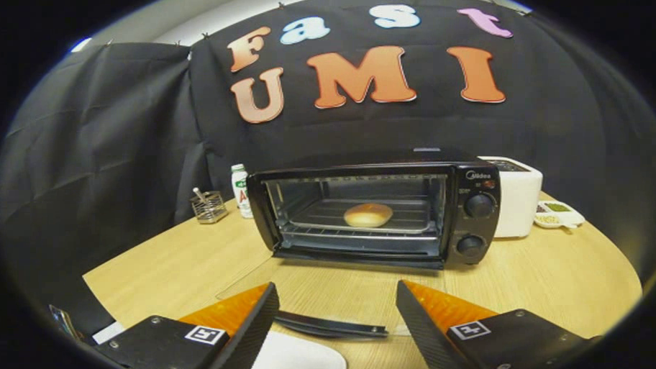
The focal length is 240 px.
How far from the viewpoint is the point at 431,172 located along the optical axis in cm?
26.4

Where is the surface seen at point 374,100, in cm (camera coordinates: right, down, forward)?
(15.9, -34.3, 77.0)

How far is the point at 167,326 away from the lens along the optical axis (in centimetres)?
6.6

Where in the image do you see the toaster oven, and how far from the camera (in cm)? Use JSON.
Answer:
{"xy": [372, 213], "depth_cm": 37.4}

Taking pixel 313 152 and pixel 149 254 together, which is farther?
pixel 313 152

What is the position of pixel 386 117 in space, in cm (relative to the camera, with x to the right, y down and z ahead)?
(20.2, -27.2, 77.8)

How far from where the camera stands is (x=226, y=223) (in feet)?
2.377

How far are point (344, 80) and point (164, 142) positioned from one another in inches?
37.46

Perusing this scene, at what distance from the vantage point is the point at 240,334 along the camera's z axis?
7.8 cm

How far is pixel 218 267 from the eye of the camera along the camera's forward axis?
0.429 metres

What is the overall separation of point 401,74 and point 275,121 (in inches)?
21.70

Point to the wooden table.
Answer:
(538, 275)

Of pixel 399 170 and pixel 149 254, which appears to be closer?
pixel 399 170

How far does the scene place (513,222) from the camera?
0.307m

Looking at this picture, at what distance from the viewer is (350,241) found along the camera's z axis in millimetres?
376

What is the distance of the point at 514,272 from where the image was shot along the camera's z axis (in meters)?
0.237

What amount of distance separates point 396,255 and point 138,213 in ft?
4.044

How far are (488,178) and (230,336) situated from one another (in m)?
0.284

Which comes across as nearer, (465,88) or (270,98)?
(465,88)
